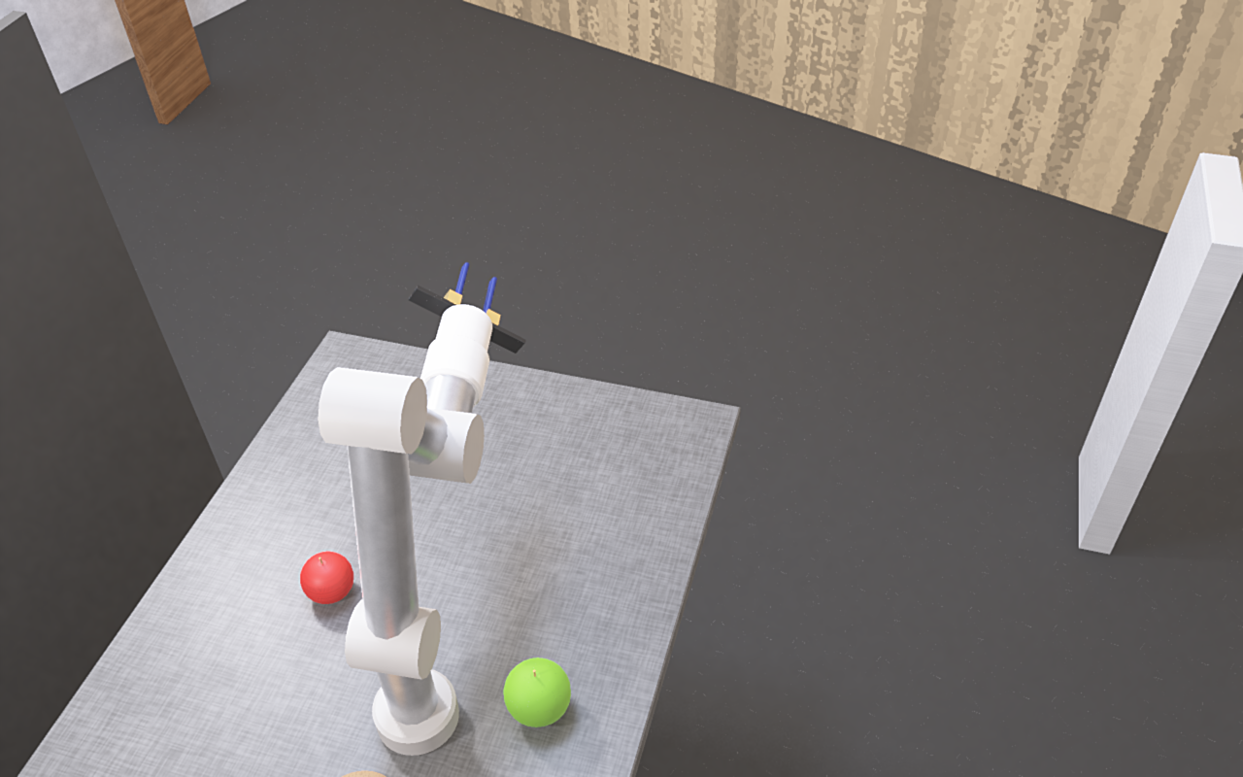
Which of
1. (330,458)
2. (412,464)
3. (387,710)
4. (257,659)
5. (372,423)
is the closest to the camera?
(372,423)

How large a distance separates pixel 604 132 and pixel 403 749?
2590mm

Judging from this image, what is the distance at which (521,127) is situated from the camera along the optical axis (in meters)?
3.529

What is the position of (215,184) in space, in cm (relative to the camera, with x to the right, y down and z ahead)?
(-121.7, -61.2, 334.8)

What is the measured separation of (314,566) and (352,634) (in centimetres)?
24.8

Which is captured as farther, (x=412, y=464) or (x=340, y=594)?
(x=340, y=594)

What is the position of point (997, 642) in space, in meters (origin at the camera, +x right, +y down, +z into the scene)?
(0.732, 0.494, 2.174)

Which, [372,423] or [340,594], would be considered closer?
[372,423]

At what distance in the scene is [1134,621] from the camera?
2.201 metres

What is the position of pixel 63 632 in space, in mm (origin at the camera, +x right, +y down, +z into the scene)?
(-874, 383, 1752)

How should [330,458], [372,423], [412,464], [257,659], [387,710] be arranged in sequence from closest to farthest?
[372,423] → [412,464] → [387,710] → [257,659] → [330,458]

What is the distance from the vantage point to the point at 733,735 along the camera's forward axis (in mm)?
2049

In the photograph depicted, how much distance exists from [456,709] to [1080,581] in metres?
1.523

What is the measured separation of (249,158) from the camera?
344.1 cm

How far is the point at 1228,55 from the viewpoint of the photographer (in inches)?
106.65

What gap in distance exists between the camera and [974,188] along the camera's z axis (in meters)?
3.238

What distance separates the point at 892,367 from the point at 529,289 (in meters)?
0.959

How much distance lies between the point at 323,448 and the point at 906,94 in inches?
92.65

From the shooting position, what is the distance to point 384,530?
1.037 metres

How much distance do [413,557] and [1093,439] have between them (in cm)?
177.1

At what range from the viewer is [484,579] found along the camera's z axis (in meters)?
1.379

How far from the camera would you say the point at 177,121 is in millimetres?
3603
